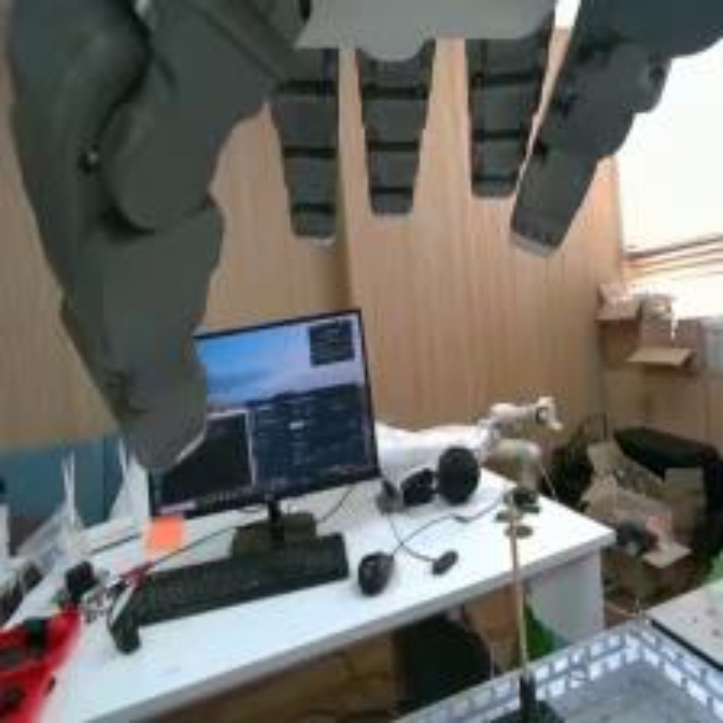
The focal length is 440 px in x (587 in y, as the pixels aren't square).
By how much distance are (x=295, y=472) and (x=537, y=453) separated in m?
2.08

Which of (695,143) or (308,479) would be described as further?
(695,143)

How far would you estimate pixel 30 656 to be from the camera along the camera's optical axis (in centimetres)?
75.2

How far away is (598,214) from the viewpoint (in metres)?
3.26

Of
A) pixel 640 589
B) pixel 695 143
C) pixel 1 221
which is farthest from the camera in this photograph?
pixel 695 143

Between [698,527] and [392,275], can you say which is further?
[392,275]

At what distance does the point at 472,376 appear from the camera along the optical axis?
2.93 metres

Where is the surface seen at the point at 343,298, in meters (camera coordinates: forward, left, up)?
(2.813, 0.142, 0.297)

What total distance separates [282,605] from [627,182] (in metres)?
3.54

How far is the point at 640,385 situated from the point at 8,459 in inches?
145.87

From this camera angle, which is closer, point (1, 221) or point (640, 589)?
point (640, 589)

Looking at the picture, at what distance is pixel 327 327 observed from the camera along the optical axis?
3.646 ft

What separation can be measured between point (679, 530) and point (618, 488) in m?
0.29

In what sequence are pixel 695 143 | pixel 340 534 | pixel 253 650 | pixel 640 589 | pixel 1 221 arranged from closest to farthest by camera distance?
1. pixel 253 650
2. pixel 340 534
3. pixel 640 589
4. pixel 1 221
5. pixel 695 143

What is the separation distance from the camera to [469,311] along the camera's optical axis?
9.545 ft

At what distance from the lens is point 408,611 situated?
2.473 ft

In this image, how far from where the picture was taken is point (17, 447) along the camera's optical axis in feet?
7.61

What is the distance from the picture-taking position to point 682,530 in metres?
2.09

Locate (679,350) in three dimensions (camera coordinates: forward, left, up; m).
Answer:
(2.744, -1.960, 0.049)

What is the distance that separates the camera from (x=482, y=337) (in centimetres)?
294.5

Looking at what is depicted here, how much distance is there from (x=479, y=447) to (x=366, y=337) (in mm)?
1500

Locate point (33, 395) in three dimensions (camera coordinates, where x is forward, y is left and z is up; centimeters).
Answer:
(233.3, 176.8, -13.9)

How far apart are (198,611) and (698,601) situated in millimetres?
793
